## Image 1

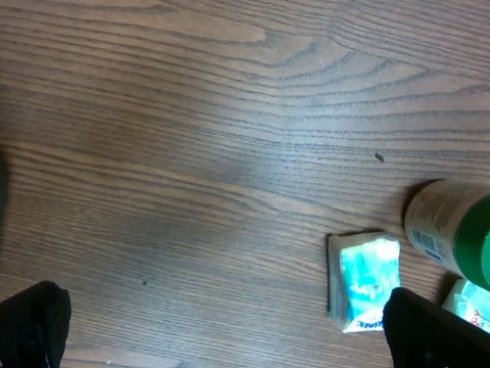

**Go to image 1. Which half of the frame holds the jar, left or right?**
Right.

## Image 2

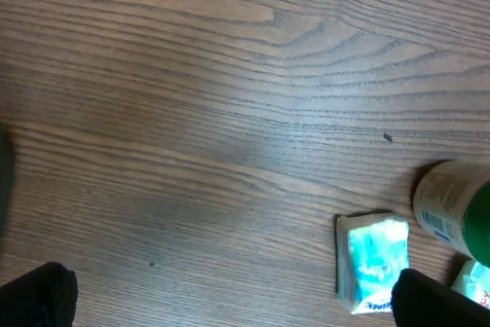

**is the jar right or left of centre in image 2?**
Right.

